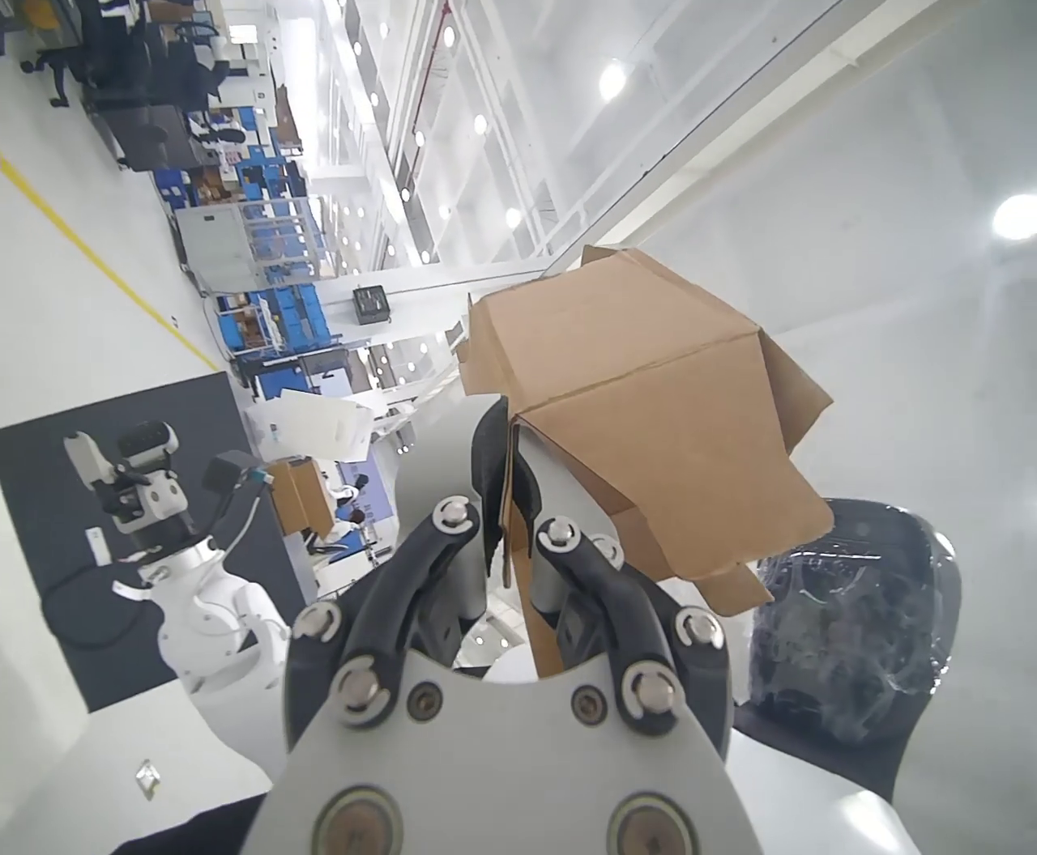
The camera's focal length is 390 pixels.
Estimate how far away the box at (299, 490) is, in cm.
117.5
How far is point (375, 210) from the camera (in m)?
7.490
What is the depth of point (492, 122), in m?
6.294
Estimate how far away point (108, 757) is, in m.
1.184
